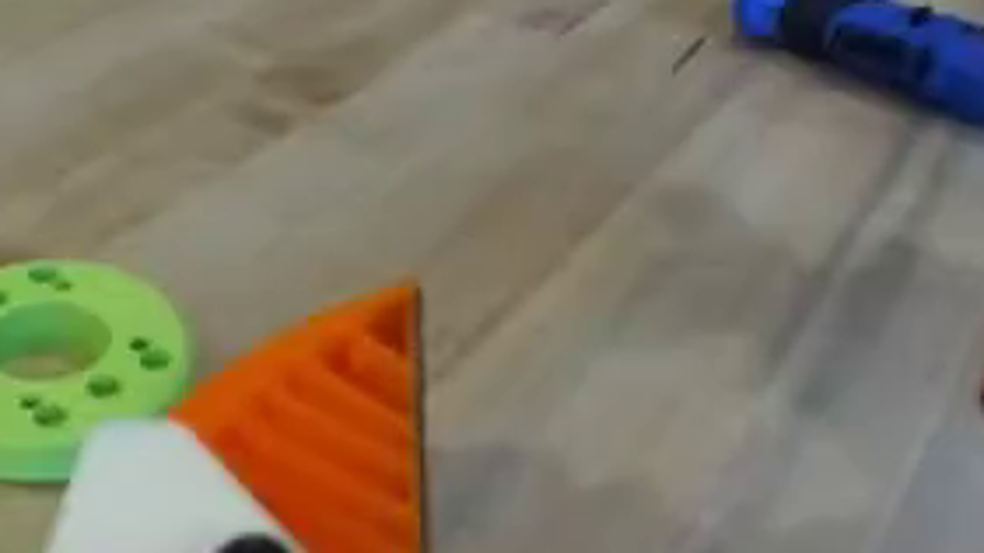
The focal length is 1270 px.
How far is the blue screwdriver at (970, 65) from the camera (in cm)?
61.4
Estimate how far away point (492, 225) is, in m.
0.508
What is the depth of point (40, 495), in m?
0.369
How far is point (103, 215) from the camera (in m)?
0.483
